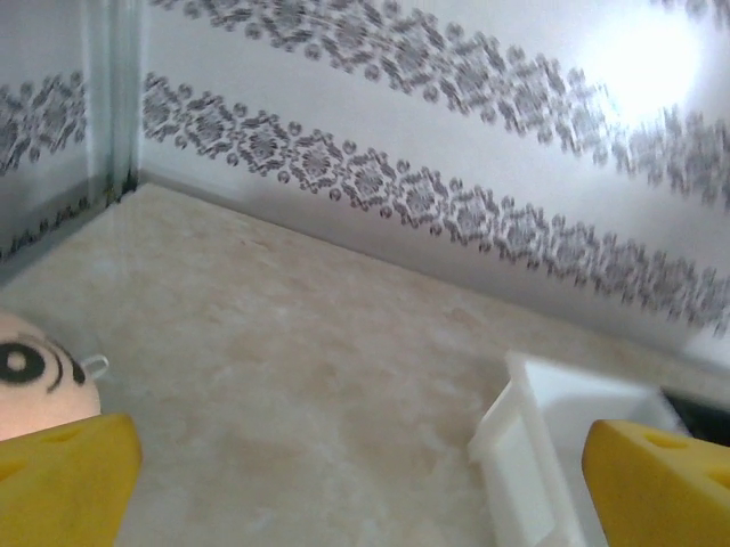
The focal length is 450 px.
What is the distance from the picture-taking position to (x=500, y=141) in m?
0.440

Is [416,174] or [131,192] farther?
[131,192]

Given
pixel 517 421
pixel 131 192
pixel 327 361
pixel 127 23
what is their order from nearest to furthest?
pixel 517 421, pixel 327 361, pixel 127 23, pixel 131 192

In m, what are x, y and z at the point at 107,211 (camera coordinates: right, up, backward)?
(-0.241, 0.064, -0.430)

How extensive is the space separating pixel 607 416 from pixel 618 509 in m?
0.279

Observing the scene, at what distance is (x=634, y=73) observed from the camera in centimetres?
39.1

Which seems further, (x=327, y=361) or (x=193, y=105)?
(x=193, y=105)

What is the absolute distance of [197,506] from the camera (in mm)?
244

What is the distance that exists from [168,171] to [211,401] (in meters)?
0.317

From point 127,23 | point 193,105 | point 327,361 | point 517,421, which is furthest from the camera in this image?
point 193,105

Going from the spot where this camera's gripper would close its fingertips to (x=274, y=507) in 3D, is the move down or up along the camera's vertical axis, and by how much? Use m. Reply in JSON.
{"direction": "down", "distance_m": 0.098}

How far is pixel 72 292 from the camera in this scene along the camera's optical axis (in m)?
0.337

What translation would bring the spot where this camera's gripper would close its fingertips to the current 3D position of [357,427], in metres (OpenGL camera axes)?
(-0.001, -0.072, -0.222)

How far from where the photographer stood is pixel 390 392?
0.352 m

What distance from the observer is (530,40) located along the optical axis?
388mm

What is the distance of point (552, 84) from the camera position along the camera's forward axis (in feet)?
1.331

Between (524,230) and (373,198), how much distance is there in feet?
0.551

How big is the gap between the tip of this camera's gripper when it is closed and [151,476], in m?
0.209

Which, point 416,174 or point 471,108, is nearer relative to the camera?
point 471,108

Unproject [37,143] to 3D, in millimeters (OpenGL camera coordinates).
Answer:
(-281, 118, -389)

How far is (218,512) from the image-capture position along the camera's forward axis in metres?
0.245

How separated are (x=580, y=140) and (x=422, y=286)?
210 mm

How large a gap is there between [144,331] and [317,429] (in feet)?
0.480

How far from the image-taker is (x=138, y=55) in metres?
0.441

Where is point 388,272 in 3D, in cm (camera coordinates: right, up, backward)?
(3.3, 0.5, -48.6)

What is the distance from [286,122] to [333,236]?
0.446 feet

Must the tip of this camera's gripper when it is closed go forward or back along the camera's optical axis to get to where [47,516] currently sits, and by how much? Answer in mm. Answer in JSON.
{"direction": "back", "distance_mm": 25}
